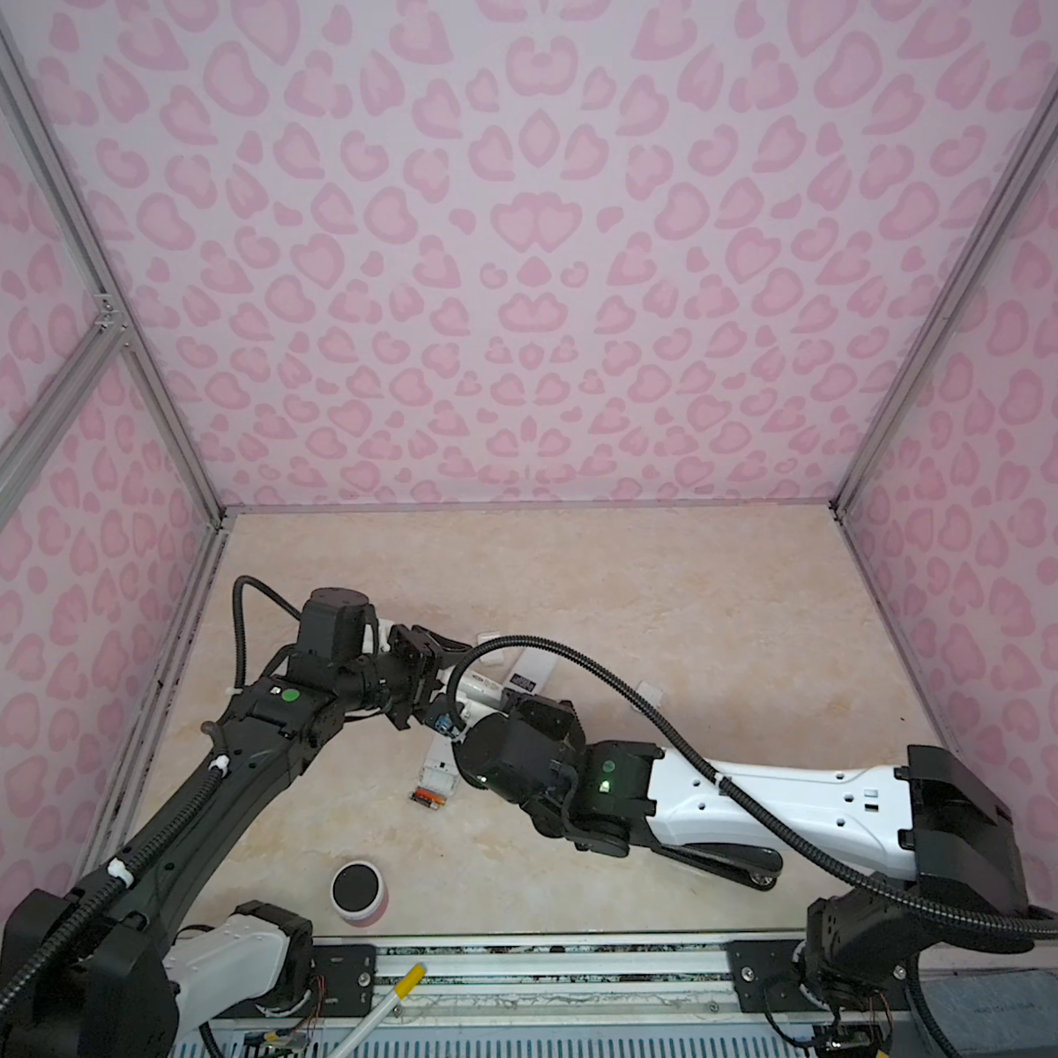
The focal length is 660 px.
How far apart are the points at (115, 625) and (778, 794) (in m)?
0.911
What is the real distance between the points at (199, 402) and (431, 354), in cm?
39.1
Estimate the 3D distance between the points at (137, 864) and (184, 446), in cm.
83.9
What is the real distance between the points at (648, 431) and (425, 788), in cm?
69.2
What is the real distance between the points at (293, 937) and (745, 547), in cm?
93.4
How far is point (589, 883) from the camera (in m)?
0.823
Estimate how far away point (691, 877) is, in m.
0.828
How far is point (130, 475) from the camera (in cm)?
100.6
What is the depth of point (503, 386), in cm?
107.6
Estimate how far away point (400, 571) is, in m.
1.137
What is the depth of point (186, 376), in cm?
104.5
